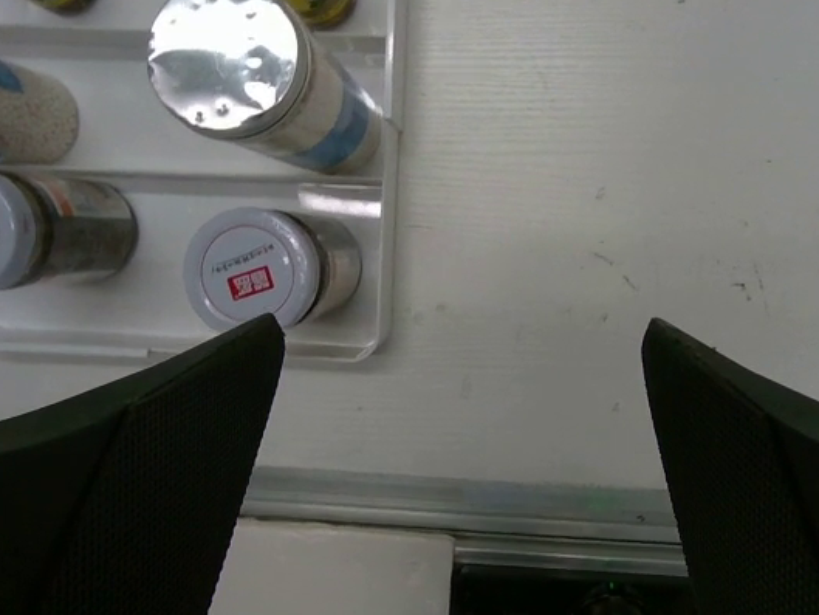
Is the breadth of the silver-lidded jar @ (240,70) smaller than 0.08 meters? Yes
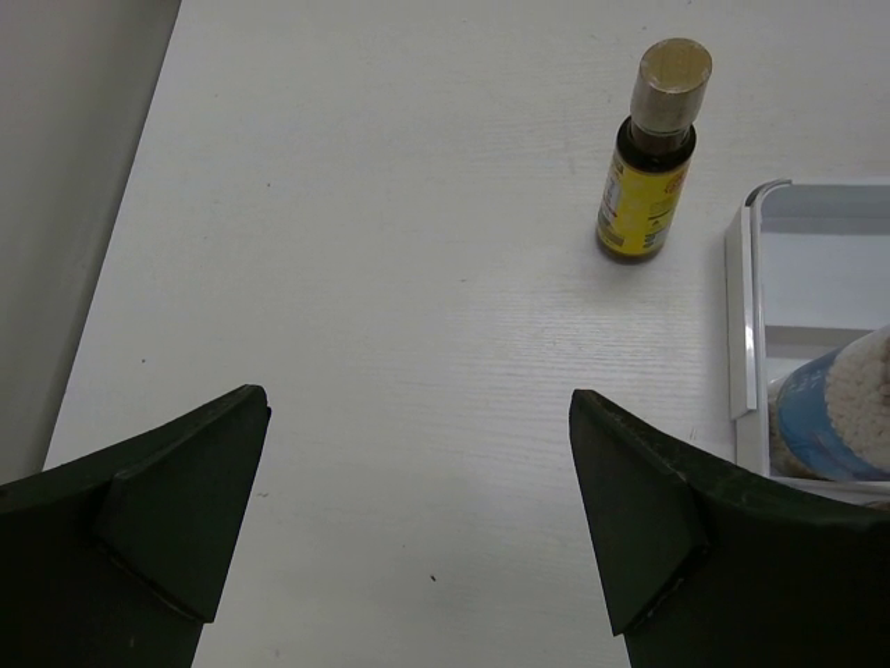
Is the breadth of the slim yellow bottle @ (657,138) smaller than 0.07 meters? Yes
